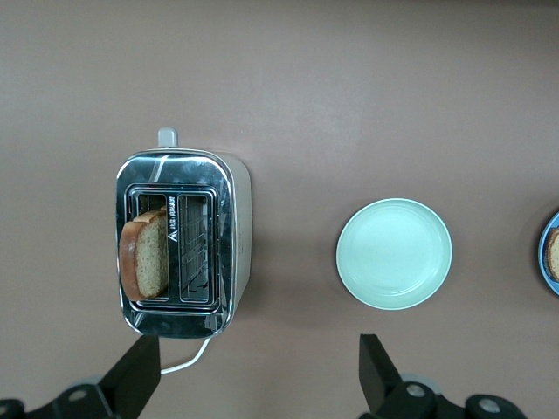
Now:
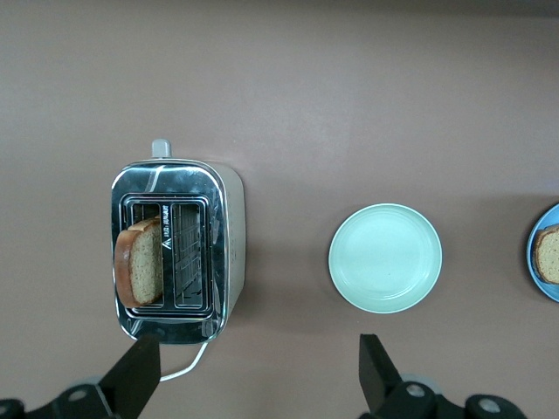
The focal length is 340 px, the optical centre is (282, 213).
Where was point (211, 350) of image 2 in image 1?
[216, 343]
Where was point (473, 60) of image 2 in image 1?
[491, 51]
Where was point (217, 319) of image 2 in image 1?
[223, 313]
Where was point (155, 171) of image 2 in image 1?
[160, 161]
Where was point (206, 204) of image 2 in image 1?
[214, 196]
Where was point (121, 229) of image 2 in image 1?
[126, 220]
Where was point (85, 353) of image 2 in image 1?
[87, 344]
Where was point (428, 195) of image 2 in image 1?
[439, 190]
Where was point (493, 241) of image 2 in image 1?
[505, 238]
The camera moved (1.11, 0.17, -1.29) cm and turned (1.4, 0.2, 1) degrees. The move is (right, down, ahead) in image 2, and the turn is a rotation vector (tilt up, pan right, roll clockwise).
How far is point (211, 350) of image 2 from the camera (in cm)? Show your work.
Match in image 1: (216, 343)
Lens distortion: small
Without the rotation = (216, 343) rotated by (-1.4, -0.2, -1) degrees = (216, 354)
Disparity in x = 216 - 211 = 5 px, too small to triangulate
Depth by eye ≈ 64.6 cm
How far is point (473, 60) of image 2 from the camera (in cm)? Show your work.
Match in image 1: (491, 51)
Lens distortion: small
Without the rotation = (491, 51) rotated by (-1.4, -0.2, -1) degrees = (484, 58)
Disparity in x = 484 - 473 = 11 px
Pixels from centre = 484 - 282 = 202 px
Depth = (focal length * move right - pixels from centre * move ahead) / disparity = (340 * 1.11 - 202 * (-1.29)) / 11 = (377.4 - (-260.58)) / 11 = 637.98 / 11 = 58.0 cm
